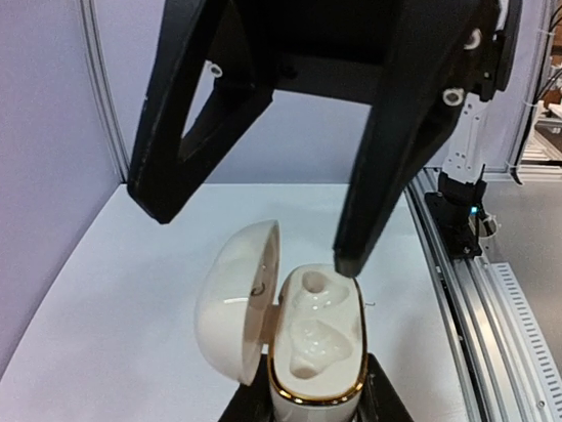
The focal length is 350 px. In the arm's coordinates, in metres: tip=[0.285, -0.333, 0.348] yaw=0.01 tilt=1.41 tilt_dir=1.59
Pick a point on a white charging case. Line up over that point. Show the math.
White charging case: at (314, 341)
Spot straight below the gripper: (314, 369)
Error right in the picture: about 0.000 m
Error up in the picture: about -0.006 m (measured parallel to the ground, though from here the point appears above the landing spot)
Picture right, in the arm's axes = (cos(yaw), sin(yaw)) = (cos(0.01), sin(0.01)) = (1.000, 0.010)
Picture up, in the arm's axes = (-sin(yaw), cos(yaw)) = (-0.010, 1.000)
Move = error right * picture right + error up * picture up = 0.000 * (1.000, 0.010) + (-0.006) * (-0.010, 1.000) = (0.000, -0.006) m
Goal = tip + move = (0.285, -0.333) + (0.000, -0.006) = (0.285, -0.339) m
Length of the move = sqrt(0.000^2 + (-0.006)^2) = 0.006 m
Lined up before moving (within 0.02 m)? 0.006 < 0.02, so yes
